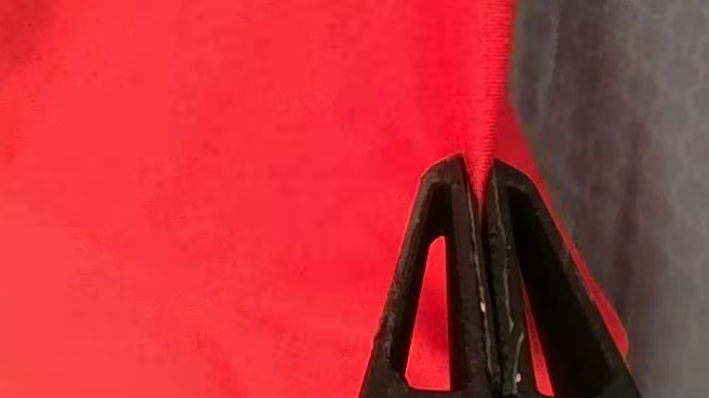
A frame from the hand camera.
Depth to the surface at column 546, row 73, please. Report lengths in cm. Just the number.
14
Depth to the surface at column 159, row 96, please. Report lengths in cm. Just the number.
16
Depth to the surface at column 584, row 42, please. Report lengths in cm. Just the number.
13
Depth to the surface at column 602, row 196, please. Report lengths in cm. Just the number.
14
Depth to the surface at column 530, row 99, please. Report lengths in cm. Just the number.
14
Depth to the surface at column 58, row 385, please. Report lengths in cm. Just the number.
19
